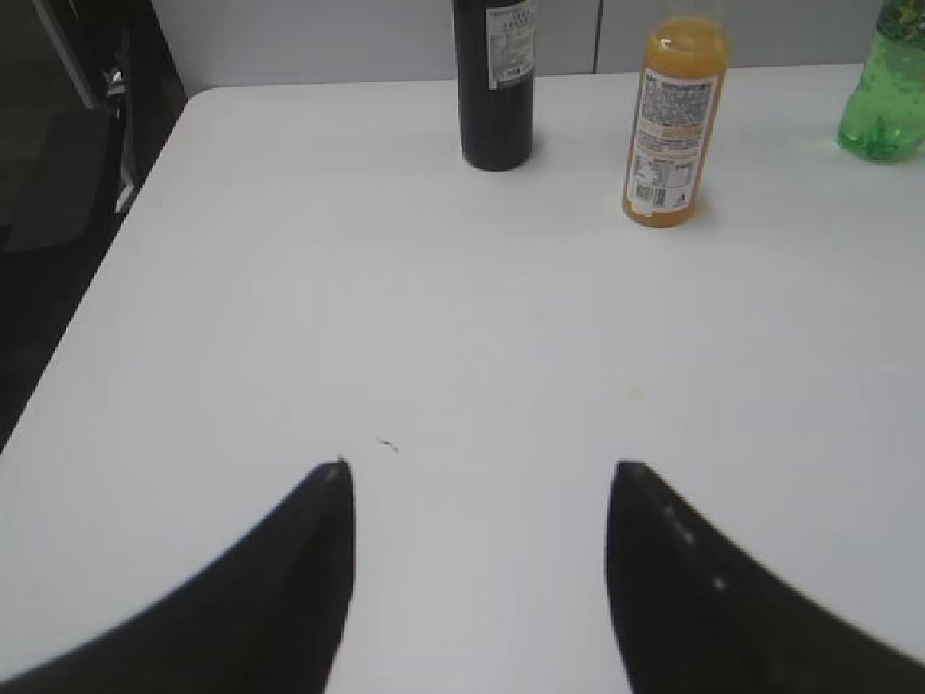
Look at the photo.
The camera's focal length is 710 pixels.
### Which edge of the image, right or left, should be trimmed inward to remove the wine bottle at pixel x=493, y=28 while keeping the juice bottle at pixel x=685, y=64?
A) left
B) right
A

### To give the juice bottle at pixel x=685, y=64 more sideways clearance from the wine bottle at pixel x=493, y=28, which way should the juice bottle at pixel x=685, y=64 be slid in the image, left or right?
A) right
B) left
A

